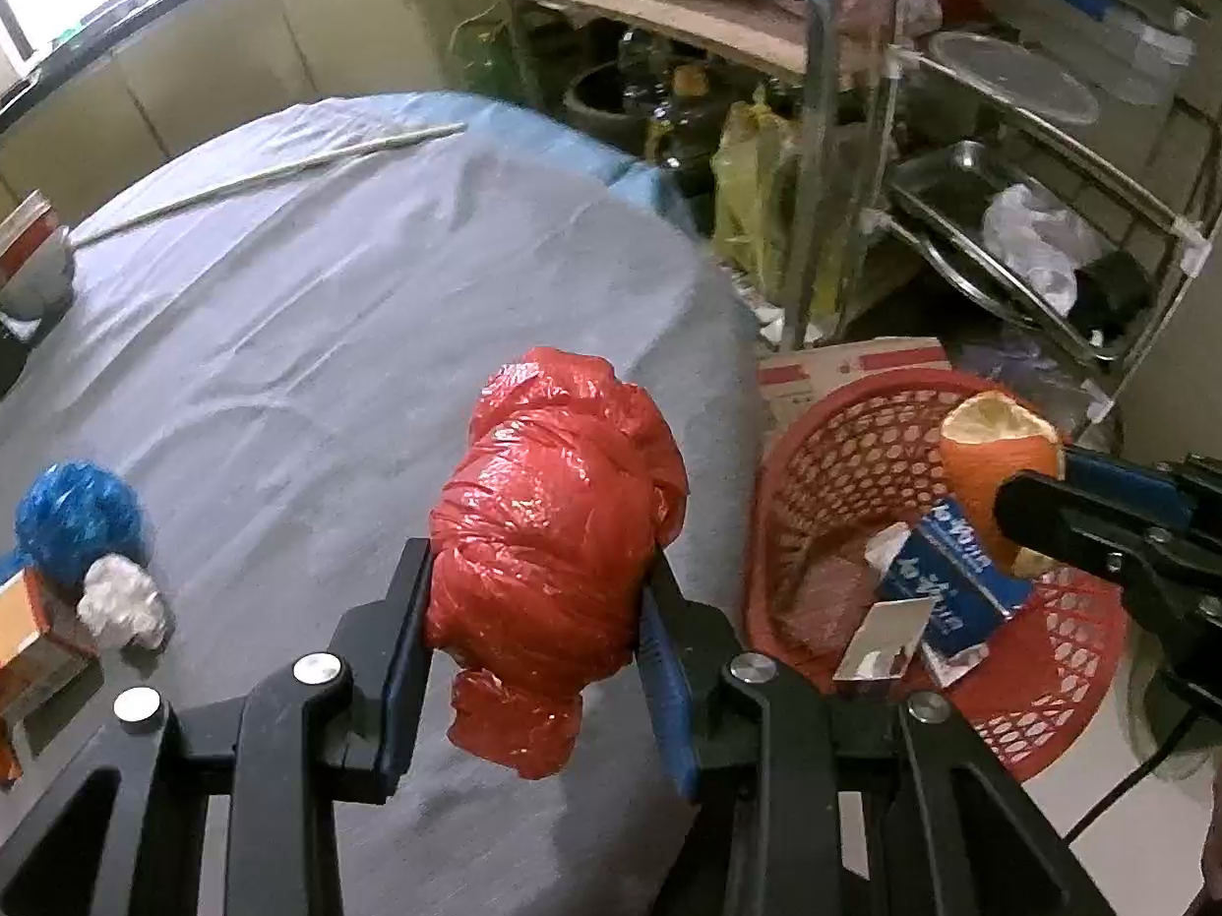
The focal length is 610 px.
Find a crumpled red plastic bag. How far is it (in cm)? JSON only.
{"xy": [553, 563], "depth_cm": 9.6}
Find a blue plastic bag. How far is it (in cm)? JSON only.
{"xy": [81, 523], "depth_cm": 24.0}
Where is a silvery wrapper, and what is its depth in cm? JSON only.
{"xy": [878, 637], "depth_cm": 28.2}
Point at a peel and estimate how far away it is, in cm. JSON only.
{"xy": [996, 459], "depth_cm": 12.4}
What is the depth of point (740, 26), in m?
0.556
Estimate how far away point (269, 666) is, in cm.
22.9
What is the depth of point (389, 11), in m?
1.281
